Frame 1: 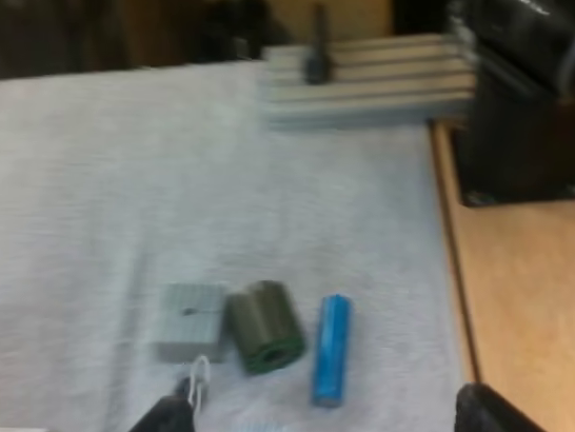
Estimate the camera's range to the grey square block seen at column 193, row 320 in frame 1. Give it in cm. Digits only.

36.3

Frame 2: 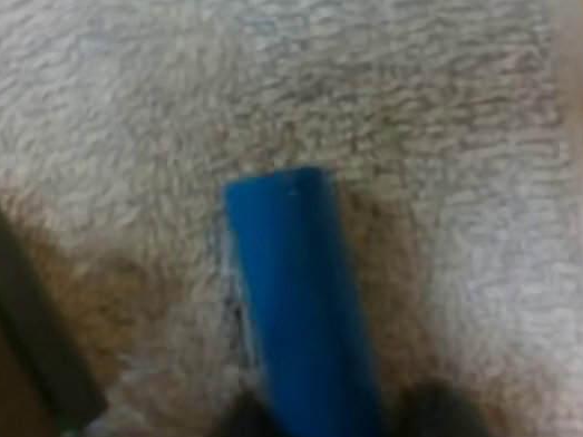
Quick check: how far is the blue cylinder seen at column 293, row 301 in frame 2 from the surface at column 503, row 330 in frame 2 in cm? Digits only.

3.7

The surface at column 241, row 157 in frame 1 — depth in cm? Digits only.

47.7

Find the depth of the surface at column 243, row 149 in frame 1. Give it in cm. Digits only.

48.2

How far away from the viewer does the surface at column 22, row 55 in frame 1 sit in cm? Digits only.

97.0

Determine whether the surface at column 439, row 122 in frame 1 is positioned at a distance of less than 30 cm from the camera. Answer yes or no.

No.

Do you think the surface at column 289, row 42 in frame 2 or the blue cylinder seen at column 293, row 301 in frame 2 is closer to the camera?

blue cylinder seen at column 293, row 301 in frame 2

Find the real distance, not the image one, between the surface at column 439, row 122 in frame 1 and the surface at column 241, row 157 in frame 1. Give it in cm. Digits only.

14.8

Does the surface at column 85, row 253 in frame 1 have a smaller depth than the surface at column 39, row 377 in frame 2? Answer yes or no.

No.

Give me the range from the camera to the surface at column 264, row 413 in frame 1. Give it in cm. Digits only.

34.9

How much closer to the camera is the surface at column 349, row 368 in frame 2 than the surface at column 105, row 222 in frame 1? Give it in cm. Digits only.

37.0

